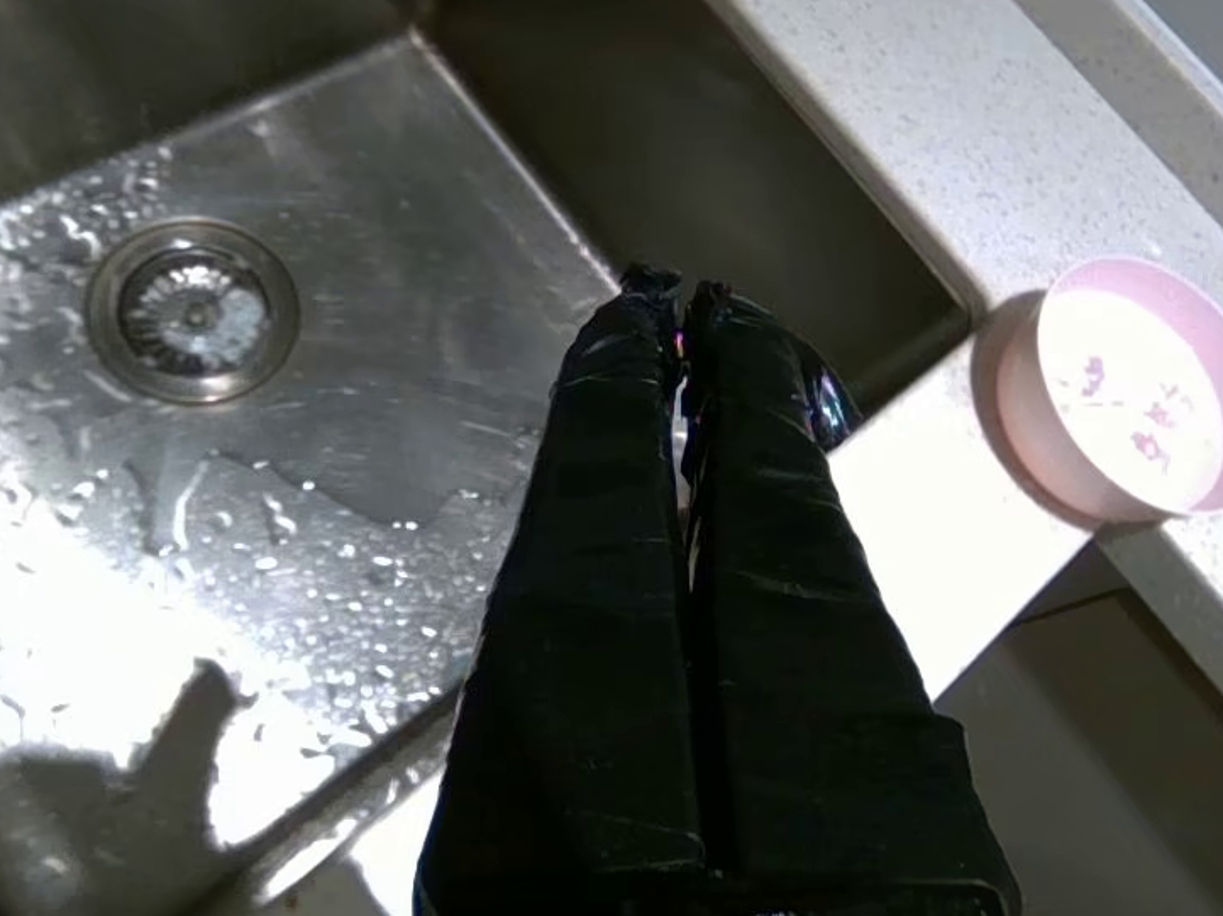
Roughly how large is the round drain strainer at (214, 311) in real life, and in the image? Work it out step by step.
Real size ≈ 11.2 cm
Opposite edges: (88, 311), (297, 311)
Size in pixels = 297 − 88 = 209 px
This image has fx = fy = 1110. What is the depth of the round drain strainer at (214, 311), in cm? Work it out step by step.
Distance from the camera = focal length × real size / size in pixels = 1110 × 11.2 / 209 = 59.5 cm
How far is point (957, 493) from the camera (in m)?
0.452
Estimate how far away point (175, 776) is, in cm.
53.6
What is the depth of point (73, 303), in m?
0.602
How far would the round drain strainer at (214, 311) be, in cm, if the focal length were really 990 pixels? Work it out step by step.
Distance from the camera = focal length × real size / size in pixels = 990 × 11.2 / 209 = 53.1 cm
